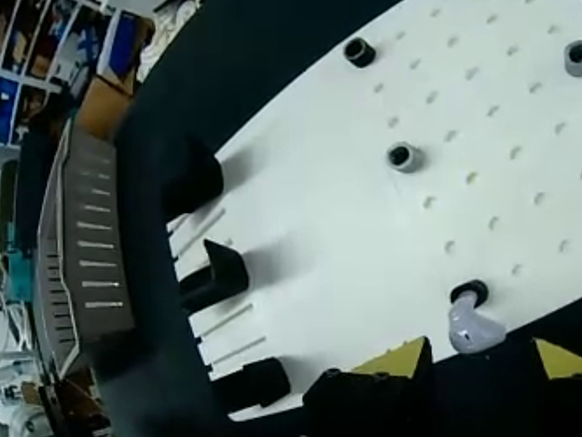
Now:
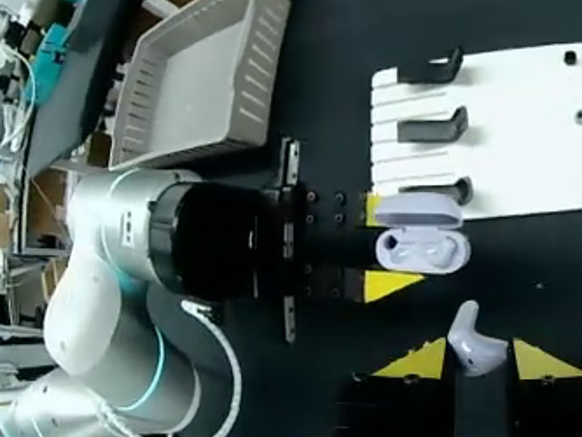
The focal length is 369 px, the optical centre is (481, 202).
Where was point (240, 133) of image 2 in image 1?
[96, 330]
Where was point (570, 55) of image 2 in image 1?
[358, 47]
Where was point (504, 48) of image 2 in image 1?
[274, 95]
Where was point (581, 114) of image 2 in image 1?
[400, 154]
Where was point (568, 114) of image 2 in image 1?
[390, 160]
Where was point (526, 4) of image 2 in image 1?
[301, 8]
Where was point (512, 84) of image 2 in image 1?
[295, 150]
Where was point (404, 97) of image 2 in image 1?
[195, 232]
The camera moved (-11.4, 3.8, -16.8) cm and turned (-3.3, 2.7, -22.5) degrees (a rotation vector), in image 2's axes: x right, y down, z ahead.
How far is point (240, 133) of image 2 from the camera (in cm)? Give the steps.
In image 1: (96, 330)
Lens distortion: too large to triangulate
Depth by eye ≈ 33.1 cm
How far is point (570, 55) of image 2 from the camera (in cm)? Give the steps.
In image 1: (358, 47)
Lens distortion: too large to triangulate
Depth by eye ≈ 31.7 cm
